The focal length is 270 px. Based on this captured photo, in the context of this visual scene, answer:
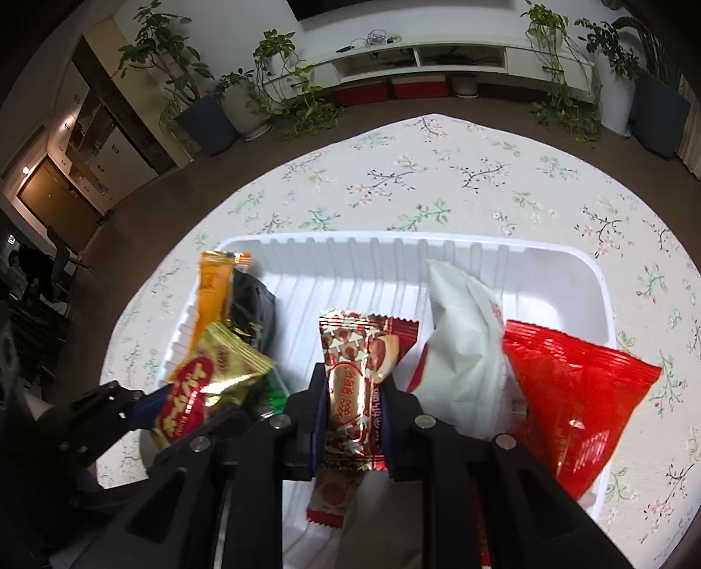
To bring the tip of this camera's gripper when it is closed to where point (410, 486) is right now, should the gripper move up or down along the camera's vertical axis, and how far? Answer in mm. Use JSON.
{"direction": "down", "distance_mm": 52}

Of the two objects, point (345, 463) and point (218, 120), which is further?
point (218, 120)

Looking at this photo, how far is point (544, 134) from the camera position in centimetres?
84.8

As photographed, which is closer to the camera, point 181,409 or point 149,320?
point 181,409

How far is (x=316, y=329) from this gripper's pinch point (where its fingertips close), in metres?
0.05

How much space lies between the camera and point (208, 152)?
1.81m

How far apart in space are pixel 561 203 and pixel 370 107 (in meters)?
1.68

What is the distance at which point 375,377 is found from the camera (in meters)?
0.11

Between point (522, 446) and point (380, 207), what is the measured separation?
0.19 meters

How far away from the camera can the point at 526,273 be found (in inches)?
5.16

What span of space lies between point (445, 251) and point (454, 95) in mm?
1761

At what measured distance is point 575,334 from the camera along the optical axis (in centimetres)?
10.9

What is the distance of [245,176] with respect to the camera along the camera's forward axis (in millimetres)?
1390

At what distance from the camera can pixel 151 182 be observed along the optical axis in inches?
95.91

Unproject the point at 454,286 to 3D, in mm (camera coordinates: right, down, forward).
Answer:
(45, -8, 113)

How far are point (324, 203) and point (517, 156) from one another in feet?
0.65

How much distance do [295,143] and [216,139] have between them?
909 mm

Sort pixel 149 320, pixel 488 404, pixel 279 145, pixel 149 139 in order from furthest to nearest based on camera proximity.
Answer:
pixel 149 139 → pixel 279 145 → pixel 149 320 → pixel 488 404

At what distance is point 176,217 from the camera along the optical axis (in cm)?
152.9

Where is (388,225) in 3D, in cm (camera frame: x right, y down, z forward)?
(2.8, -6.0, 19.7)

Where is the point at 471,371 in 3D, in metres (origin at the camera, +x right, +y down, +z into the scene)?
(0.045, 0.025, 0.092)

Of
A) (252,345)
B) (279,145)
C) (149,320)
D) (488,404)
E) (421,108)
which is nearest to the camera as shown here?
(488,404)

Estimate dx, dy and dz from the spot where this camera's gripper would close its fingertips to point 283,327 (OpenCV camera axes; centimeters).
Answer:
(-4.7, -2.1, 4.9)

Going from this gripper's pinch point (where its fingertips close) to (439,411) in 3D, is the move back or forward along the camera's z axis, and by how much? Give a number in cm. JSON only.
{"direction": "back", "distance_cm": 3.5}

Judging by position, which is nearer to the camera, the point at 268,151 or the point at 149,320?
the point at 149,320

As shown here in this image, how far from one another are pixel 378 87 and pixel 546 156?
166.1 cm

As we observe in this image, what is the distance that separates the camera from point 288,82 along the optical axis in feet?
4.05
